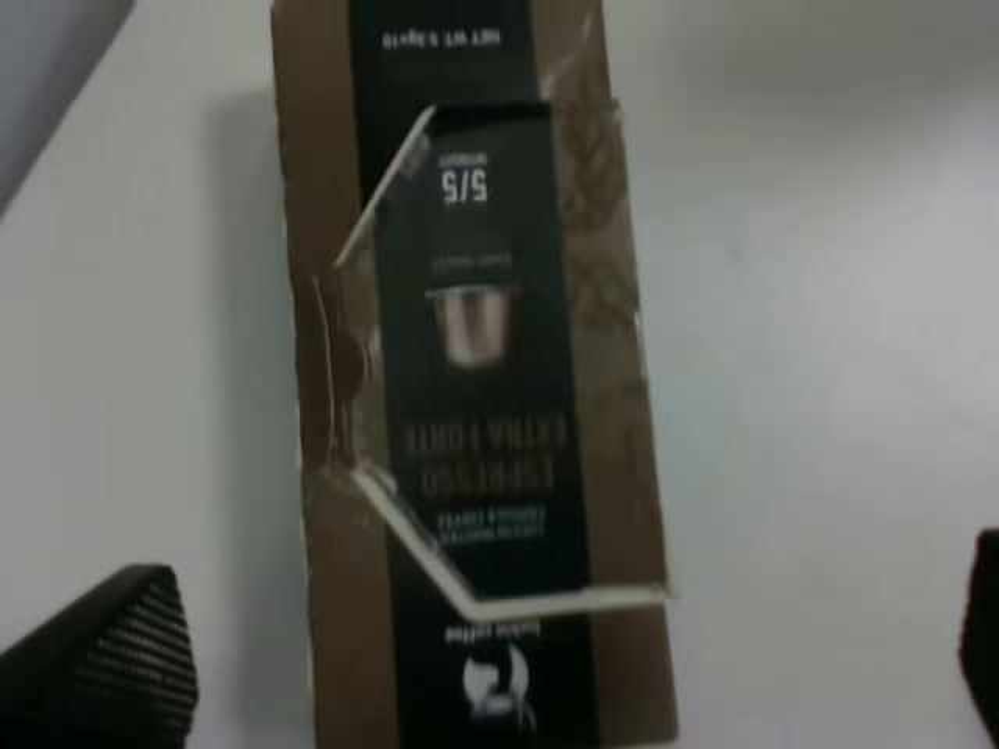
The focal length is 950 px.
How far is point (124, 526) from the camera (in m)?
0.218
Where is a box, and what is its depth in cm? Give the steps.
Location: (479, 482)
Edge pixels: (299, 382), (642, 361)
Size in pixels = √((642 - 299)² + (382 - 361)²) = 344 px
Real size ≈ 6.5 cm
Depth = focal length · real size / size in pixels = 950 · 6.5 / 344 = 18.0 cm
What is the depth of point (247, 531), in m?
0.218
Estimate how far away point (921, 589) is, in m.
0.225
